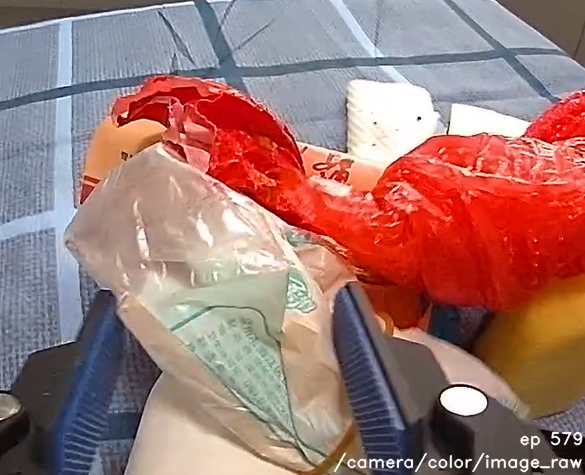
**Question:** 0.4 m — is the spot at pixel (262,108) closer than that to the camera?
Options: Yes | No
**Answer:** Yes

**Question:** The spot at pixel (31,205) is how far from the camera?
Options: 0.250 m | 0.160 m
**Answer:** 0.250 m

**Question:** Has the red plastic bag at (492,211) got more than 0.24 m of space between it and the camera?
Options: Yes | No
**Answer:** No

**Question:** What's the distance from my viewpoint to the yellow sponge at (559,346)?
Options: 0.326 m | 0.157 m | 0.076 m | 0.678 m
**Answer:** 0.157 m

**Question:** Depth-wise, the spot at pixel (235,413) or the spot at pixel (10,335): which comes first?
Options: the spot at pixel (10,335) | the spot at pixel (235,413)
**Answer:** the spot at pixel (235,413)

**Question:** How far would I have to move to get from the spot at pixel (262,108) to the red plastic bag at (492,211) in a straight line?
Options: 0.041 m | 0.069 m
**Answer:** 0.069 m

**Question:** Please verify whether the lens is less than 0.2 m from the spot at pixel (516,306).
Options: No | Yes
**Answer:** Yes

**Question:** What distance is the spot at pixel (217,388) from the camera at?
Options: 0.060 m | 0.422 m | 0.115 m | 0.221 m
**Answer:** 0.115 m

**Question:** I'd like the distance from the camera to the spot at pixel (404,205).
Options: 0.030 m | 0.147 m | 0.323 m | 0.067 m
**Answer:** 0.147 m

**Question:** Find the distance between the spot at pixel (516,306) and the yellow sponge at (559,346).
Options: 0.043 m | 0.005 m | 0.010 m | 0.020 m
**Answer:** 0.020 m

